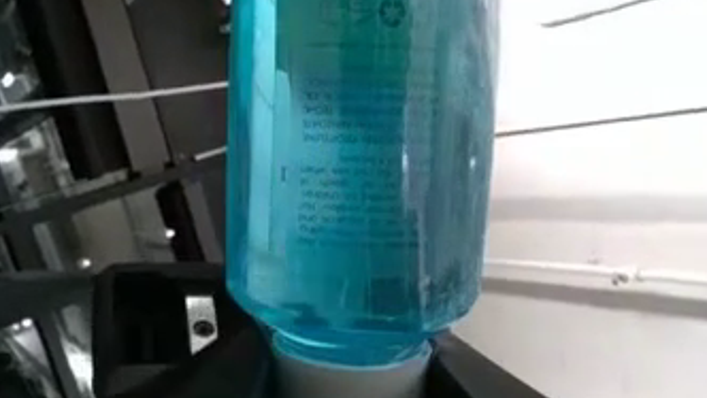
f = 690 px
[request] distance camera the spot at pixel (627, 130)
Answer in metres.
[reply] 2.16m
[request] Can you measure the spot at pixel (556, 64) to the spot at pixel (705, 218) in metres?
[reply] 0.68m
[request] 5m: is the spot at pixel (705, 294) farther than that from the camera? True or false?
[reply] false
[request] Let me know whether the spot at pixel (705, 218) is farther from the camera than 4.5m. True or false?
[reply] false
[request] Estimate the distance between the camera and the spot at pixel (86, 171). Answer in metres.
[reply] 3.29m
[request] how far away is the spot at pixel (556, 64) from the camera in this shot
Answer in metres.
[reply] 2.35m
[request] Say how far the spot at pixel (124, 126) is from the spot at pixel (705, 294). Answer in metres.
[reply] 2.44m
